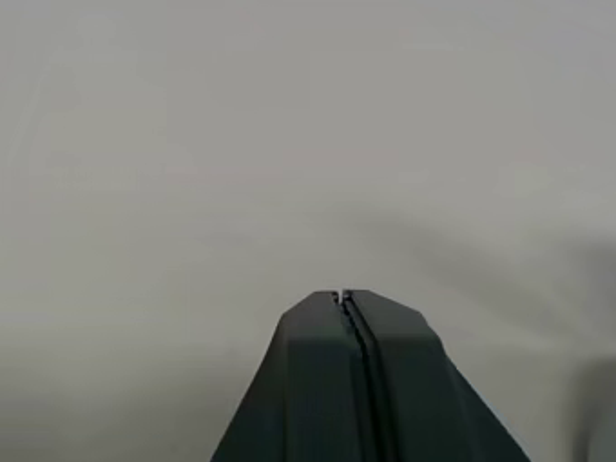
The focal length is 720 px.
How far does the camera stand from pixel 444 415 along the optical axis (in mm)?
67

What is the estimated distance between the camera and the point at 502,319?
208 millimetres

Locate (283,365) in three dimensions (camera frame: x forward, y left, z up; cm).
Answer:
(7.3, 0.2, -1.4)

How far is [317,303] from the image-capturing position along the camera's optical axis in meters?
0.088

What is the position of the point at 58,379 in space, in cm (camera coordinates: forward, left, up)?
(14.0, 5.0, -3.0)

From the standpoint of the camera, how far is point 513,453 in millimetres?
66

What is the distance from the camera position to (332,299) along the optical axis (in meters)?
0.091

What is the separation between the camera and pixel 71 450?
13.0cm

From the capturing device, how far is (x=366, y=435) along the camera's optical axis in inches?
2.59

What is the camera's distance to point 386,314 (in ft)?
0.269

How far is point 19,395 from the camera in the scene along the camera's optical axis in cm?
13.4
